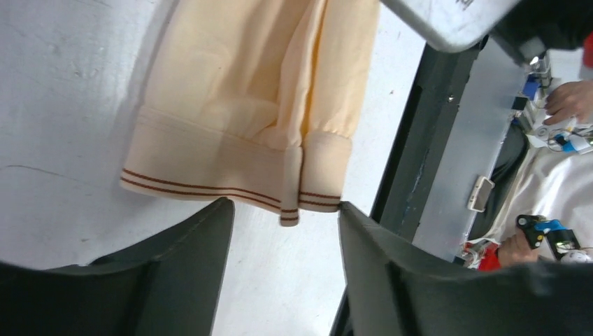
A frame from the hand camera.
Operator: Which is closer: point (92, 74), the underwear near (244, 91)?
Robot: Point (92, 74).
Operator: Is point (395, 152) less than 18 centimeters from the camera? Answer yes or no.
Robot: No.
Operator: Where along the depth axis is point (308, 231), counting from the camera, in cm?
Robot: 26.0 centimeters.
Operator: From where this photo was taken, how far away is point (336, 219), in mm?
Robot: 287 millimeters.
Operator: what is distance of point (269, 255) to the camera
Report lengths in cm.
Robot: 23.2 centimeters.
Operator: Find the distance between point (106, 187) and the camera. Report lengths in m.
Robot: 0.134 meters.
